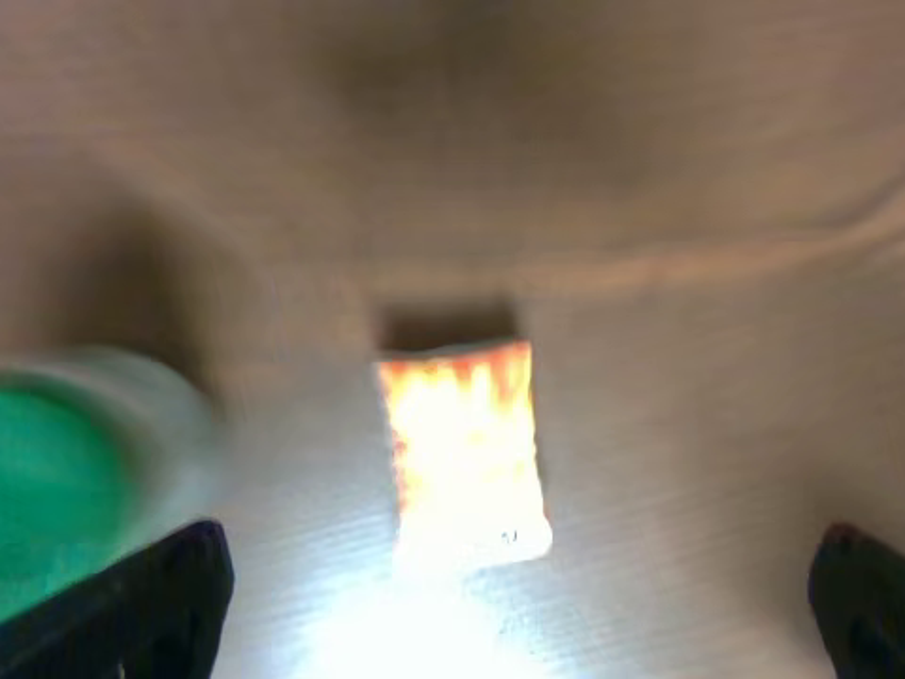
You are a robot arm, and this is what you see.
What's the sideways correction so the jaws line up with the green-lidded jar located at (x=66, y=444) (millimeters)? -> 97 millimeters to the left
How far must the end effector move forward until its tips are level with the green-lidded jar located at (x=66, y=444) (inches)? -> approximately 1.5 inches
